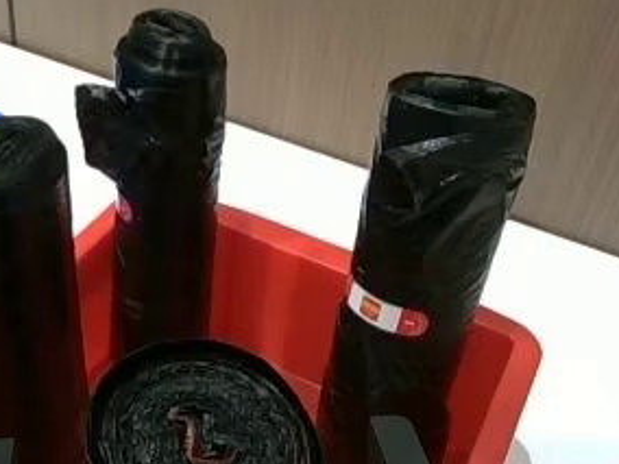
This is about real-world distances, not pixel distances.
point x=29, y=358 / point x=9, y=460 distance - 9.7 centimeters
deeper of point x=29, y=358 and point x=591, y=199 - point x=591, y=199
real distance point x=199, y=129 to point x=591, y=199 - 26.3 centimeters
point x=593, y=336 camera range - 44.4 centimeters
which nearer point x=227, y=445 or point x=199, y=129 - point x=227, y=445
